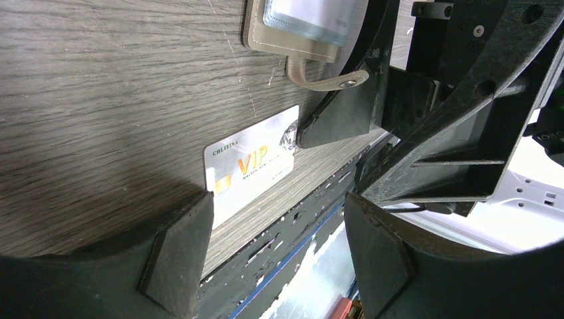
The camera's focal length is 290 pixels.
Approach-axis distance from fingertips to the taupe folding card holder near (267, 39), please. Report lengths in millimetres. Approx. 52 millimetres.
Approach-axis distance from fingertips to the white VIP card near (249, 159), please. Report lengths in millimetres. Approx. 28 millimetres.
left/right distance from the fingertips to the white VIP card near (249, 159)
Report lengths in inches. It comes to 0.7 inches left.
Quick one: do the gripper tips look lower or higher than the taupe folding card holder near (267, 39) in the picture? In the picture, the gripper tips appear lower than the taupe folding card holder near (267, 39).
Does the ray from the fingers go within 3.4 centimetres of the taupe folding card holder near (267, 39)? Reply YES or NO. NO
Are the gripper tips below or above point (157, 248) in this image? The gripper tips appear above point (157, 248) in the image.
